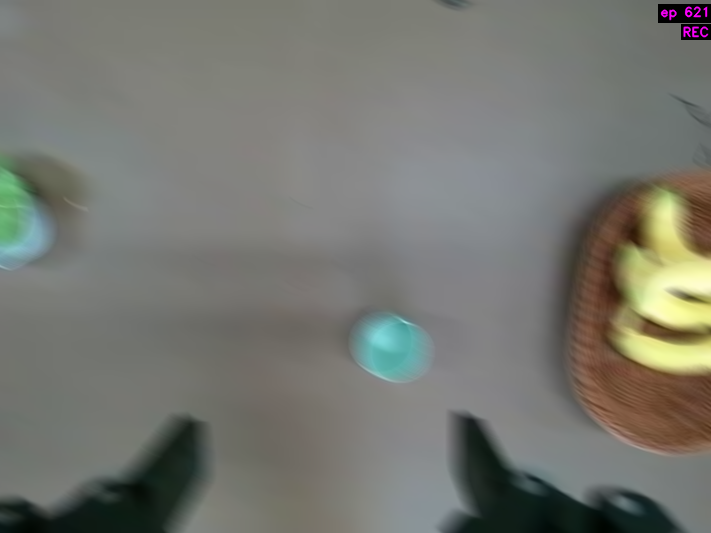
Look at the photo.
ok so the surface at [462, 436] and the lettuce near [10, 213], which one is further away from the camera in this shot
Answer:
The lettuce near [10, 213].
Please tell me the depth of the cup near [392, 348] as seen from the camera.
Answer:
Around 58.5cm.
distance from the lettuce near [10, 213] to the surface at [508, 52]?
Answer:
Around 66.7cm.
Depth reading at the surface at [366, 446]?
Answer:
Around 61.9cm.
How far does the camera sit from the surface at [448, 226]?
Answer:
Around 58.0cm.
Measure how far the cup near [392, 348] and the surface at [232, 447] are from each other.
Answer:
Around 27.9cm.
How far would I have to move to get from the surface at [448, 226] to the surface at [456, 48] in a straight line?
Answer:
Around 23.1cm.
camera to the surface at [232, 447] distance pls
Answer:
Around 62.6cm.
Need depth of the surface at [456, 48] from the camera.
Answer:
Around 55.4cm.
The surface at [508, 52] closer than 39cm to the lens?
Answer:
No.
